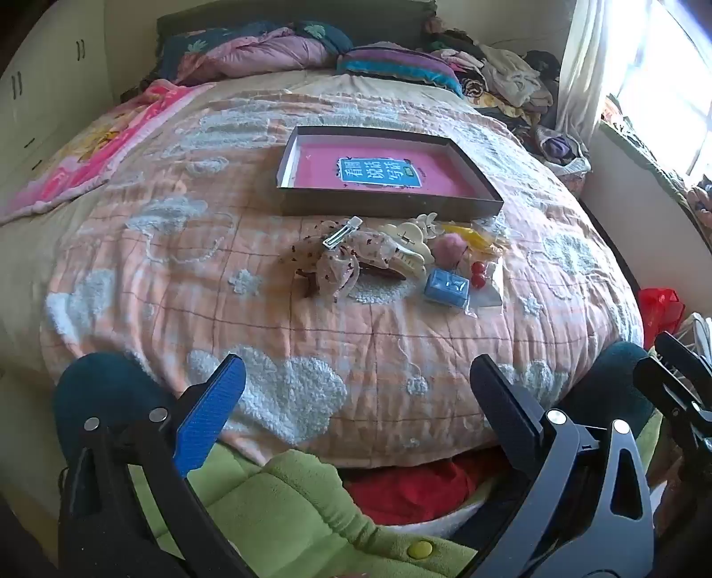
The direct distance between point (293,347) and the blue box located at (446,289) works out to 0.156 metres.
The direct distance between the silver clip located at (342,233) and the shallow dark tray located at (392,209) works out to 0.108 metres.
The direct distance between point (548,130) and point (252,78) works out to 1.720 metres.
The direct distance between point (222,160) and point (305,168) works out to 0.156 metres.
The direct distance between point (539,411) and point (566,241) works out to 0.456 metres.
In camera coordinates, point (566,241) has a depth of 0.375 metres.
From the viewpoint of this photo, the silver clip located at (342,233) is 0.251 metres away.
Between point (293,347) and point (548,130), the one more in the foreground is point (293,347).
